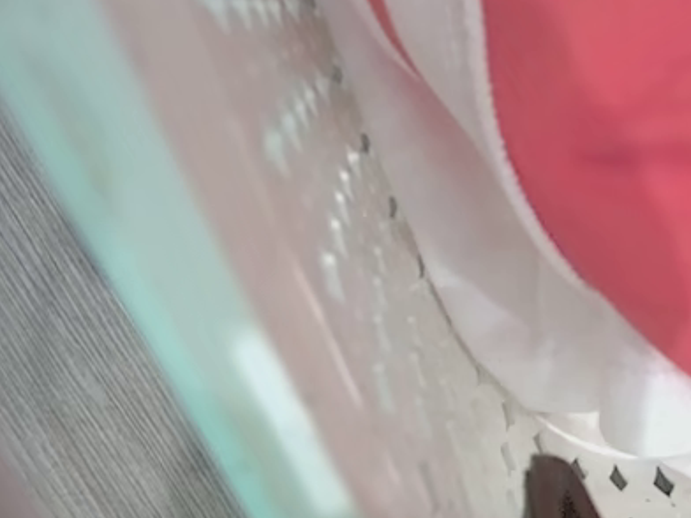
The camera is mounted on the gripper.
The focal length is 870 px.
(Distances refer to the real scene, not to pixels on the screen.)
1. How far from the spot at <566, 134> is the spot at <647, 291>?
around 3.3 centimeters
2. Could you estimate how far the spot at <566, 134> is from the camera?
around 13.8 centimeters
3. For this image, is the spot at <624, 295> less than 30 centimeters away from the camera? Yes or no?
yes
